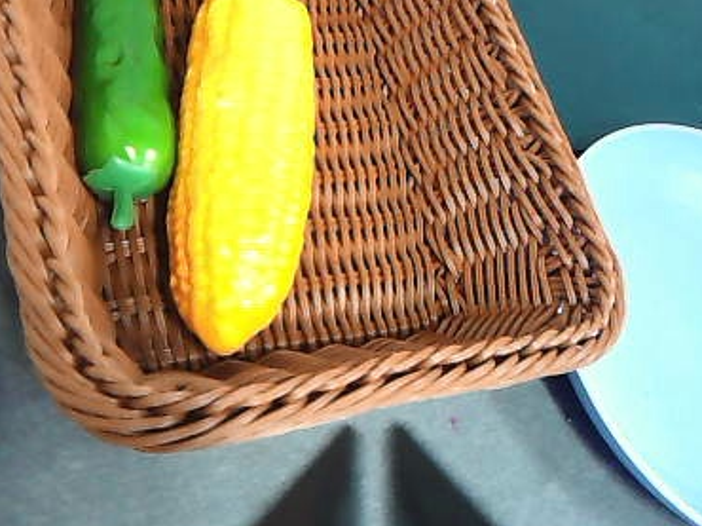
**To make the centring error on the corn worse, should the camera be rotated right or left?**
right

**Would a small pan to the right move the corn closer to the edge of the picture?**
yes

